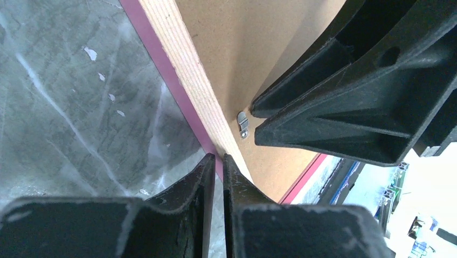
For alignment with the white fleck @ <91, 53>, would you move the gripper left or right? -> left
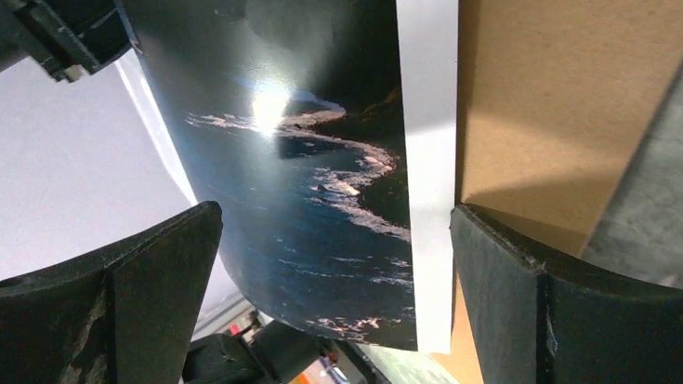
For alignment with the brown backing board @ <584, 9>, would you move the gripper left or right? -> right
